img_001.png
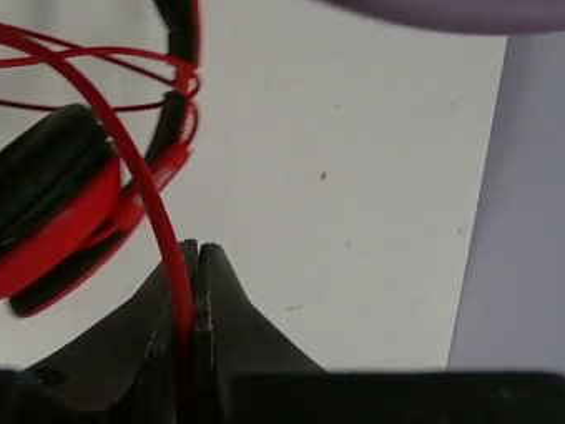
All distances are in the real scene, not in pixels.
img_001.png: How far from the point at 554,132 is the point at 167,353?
59.6cm.
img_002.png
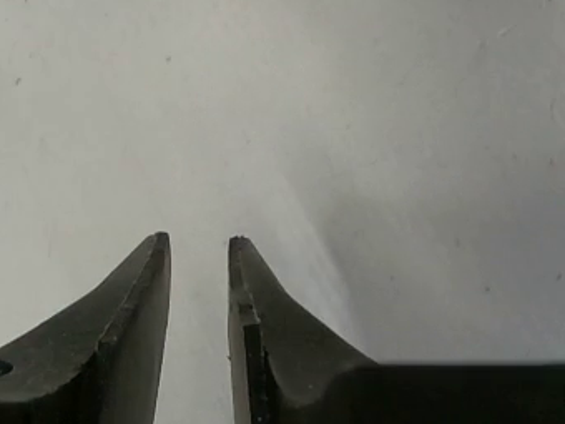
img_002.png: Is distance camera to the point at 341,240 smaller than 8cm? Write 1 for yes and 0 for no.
0
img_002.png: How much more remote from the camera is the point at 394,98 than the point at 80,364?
11.3cm.
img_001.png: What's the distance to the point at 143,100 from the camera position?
40.3cm.
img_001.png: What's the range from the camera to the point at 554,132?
61.1cm.
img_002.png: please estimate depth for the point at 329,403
4.4cm.
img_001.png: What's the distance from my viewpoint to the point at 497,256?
66.7cm.
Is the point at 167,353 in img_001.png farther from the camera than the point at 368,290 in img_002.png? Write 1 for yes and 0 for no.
0
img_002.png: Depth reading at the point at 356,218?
19.5cm.
